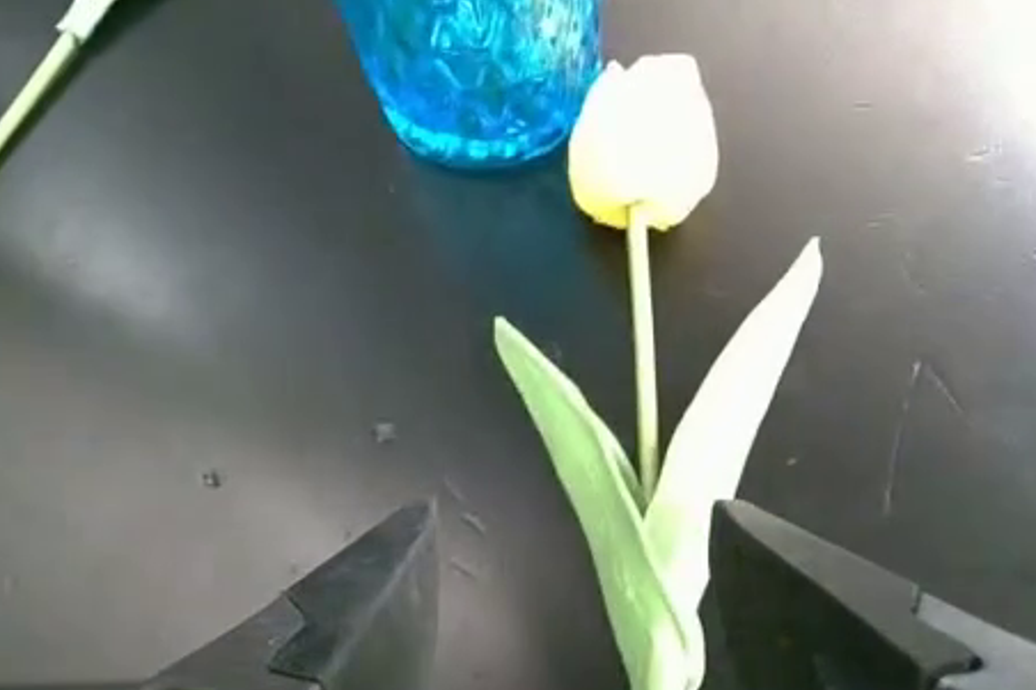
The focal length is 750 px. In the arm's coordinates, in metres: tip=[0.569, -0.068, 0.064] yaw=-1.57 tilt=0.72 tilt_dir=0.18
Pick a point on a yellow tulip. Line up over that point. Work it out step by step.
Yellow tulip: pixel (645, 140)
Where the gripper would land: (606, 570)
Gap right in the picture ≈ 0.012 m
Gap up in the picture ≈ 0.091 m
Picture right, in the arm's axes = (cos(yaw), sin(yaw)) = (cos(-1.57), sin(-1.57)) = (0.001, -1.000)
Picture up, in the arm's axes = (-sin(yaw), cos(yaw)) = (1.000, 0.001)
Move = gap right × picture right + gap up × picture up = 0.012 × (0.001, -1.000) + 0.091 × (1.000, 0.001) = (0.091, -0.012) m
New position = tip + move = (0.569, -0.068) + (0.091, -0.012) = (0.660, -0.080) m
Length of the move = √(0.091² + (-0.012)²) = 0.092 m
Lined up before the move (within 0.02 m)? 0.092 ≥ 0.02, so no
